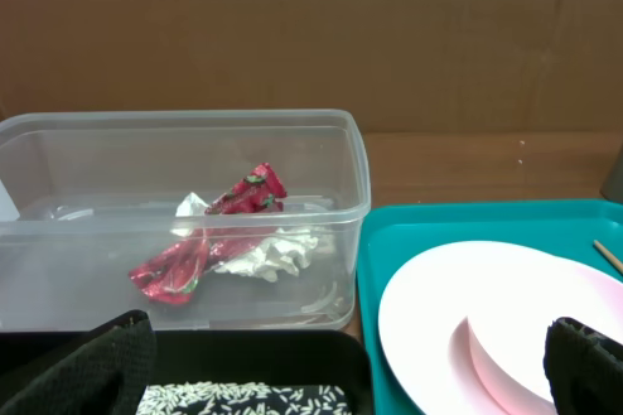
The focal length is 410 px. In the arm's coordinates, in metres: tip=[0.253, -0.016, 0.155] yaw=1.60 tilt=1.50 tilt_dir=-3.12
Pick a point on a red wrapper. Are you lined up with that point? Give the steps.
Red wrapper: pixel (164, 276)
Where the gripper would land if lowered vertically: below the picture
Error right in the picture ≈ -0.116 m
Error up in the picture ≈ 0.133 m
Picture right, in the arm's axes = (cos(yaw), sin(yaw)) = (cos(1.60), sin(1.60)) = (-0.029, 1.000)
Picture up, in the arm's axes = (-sin(yaw), cos(yaw)) = (-1.000, -0.029)
Move = error right * picture right + error up * picture up = -0.116 * (-0.029, 1.000) + 0.133 * (-1.000, -0.029) = (-0.130, -0.120) m
New position = tip + move = (0.253, -0.016) + (-0.130, -0.120) = (0.123, -0.136) m
Distance to move = sqrt((-0.130)^2 + (-0.120)^2) = 0.177 m
Lined up (within 0.02 m)? 0.177 >= 0.02, so no
